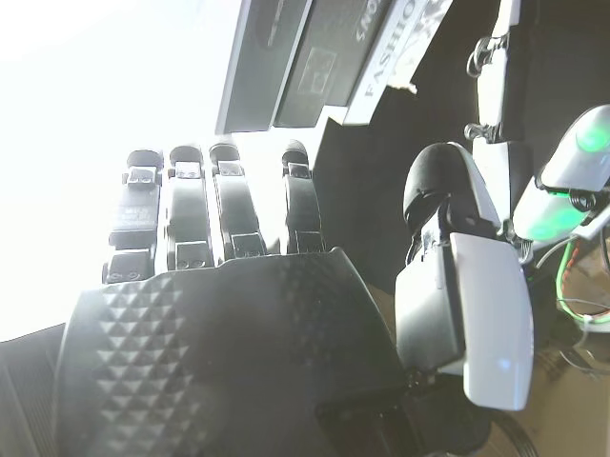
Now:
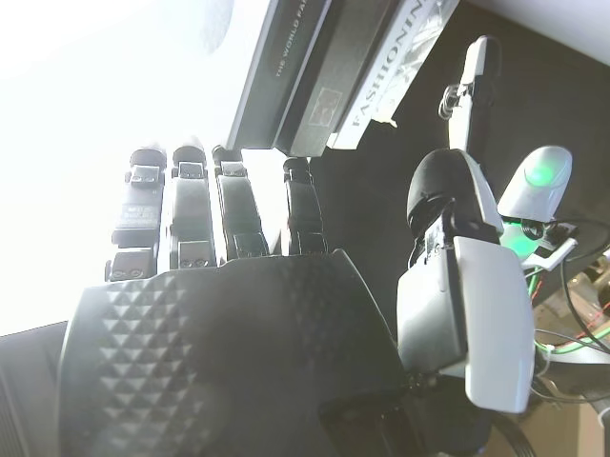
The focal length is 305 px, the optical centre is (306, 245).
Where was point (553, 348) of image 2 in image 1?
[590, 319]
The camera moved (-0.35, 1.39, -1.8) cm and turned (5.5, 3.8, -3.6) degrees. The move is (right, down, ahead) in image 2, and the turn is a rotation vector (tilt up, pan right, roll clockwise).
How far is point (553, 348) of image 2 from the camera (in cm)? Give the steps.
Same point in image 1: (590, 319)
Lens distortion: too large to triangulate
Estimated depth ≈ 48.1 cm
